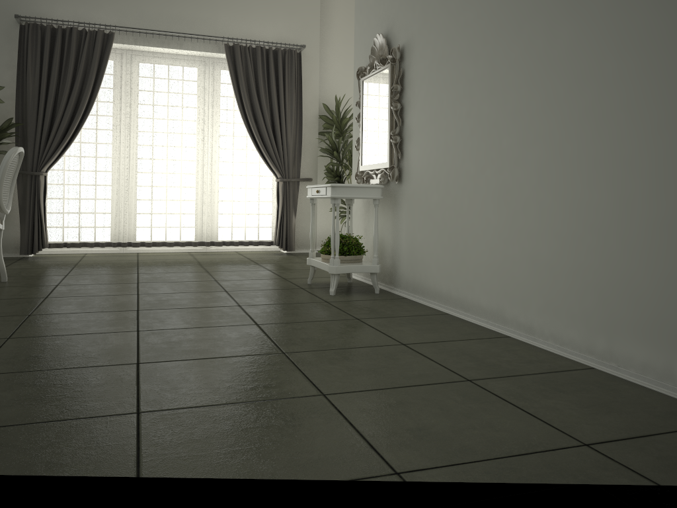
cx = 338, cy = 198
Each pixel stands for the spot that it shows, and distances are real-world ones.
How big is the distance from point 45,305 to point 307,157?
443 centimetres

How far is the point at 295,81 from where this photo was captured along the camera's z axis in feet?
24.3

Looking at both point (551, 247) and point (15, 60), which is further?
point (15, 60)

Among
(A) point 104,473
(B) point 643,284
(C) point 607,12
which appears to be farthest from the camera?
(C) point 607,12

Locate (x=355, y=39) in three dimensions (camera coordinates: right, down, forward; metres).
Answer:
(0.15, -1.44, 5.29)

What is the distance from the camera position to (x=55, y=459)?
4.96 feet

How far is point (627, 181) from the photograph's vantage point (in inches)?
91.6

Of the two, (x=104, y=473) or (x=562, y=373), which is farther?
(x=562, y=373)

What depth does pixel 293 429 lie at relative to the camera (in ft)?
5.68

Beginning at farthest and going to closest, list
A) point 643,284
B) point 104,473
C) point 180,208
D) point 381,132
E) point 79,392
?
point 180,208
point 381,132
point 643,284
point 79,392
point 104,473

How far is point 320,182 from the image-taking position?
8.04 metres

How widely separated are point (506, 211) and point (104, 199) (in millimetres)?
5149

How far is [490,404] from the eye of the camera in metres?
1.97

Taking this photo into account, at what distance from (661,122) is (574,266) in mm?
738

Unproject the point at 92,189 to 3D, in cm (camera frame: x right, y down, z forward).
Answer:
(-283, -11, 674)

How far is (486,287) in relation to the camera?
325 cm

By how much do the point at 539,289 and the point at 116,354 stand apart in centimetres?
197

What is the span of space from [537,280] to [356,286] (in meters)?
2.05

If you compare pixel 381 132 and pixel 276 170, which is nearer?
pixel 381 132

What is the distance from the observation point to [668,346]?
2.13 meters

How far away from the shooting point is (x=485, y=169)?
3274 millimetres

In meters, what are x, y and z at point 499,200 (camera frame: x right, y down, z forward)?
(0.87, 0.01, 3.14)

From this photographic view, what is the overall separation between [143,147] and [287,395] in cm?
548
